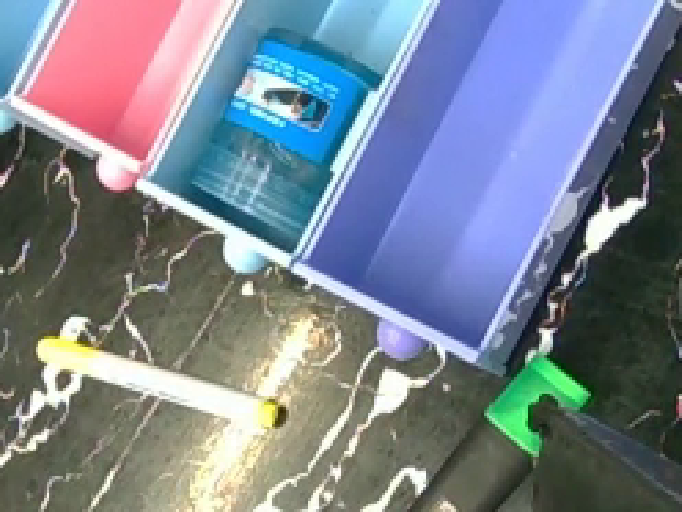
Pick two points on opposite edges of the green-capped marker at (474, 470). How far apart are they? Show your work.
Actual size ≈ 2.6 cm
Edges: (454, 454), (508, 497)
Size in the image = sqrt((508 - 454)^2 + (497 - 454)^2) = 69 px
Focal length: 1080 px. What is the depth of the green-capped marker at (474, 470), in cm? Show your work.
Depth = focal length * actual size / size in the image = 1080 * 2.6 / 69 = 40.7 cm
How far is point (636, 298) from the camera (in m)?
0.42
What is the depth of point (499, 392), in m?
0.43
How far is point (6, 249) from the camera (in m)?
0.54
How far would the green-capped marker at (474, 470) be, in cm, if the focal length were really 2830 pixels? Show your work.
Depth = focal length * actual size / size in the image = 2830 * 2.6 / 69 = 106.6 cm
